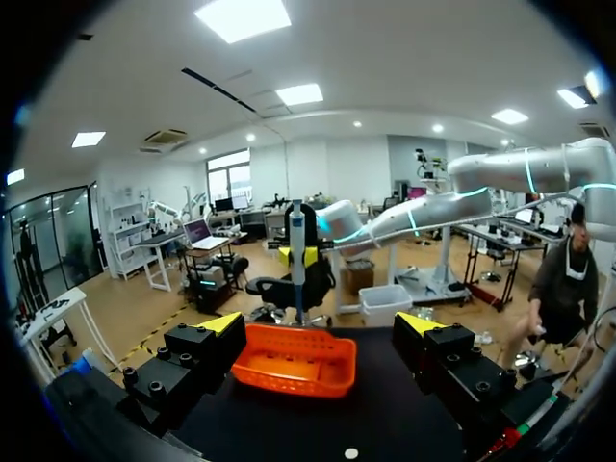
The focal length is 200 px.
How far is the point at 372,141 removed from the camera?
4.629m

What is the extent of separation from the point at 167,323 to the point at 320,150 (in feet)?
15.681

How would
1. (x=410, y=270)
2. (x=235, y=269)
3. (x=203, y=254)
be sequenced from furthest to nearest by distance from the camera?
(x=410, y=270) > (x=235, y=269) > (x=203, y=254)

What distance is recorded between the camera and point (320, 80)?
205.4 centimetres

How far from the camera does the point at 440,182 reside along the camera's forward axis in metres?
1.817

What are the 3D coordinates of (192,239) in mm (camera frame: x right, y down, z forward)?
(-1265, -17, 1770)

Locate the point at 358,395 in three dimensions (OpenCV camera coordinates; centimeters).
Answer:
(8.8, 33.8, 34.9)

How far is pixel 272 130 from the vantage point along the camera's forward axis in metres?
3.798

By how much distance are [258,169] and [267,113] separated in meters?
2.266

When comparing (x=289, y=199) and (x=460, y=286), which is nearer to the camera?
(x=460, y=286)

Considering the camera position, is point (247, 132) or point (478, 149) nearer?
point (247, 132)

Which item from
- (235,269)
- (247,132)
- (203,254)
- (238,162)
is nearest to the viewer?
(203,254)

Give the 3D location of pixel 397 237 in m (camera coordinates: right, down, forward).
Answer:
(0.210, -0.010, 0.519)

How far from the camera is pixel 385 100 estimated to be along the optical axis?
2.659 meters

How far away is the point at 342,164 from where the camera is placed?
485.6 cm

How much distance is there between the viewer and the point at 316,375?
41.1 centimetres

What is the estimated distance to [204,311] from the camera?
6.394 ft

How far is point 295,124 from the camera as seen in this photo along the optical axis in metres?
3.632

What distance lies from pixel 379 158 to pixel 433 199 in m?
4.851

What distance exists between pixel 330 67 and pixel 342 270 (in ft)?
8.175

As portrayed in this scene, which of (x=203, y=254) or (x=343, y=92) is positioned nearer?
(x=203, y=254)

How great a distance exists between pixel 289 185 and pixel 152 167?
11.925ft

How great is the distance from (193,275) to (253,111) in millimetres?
2738
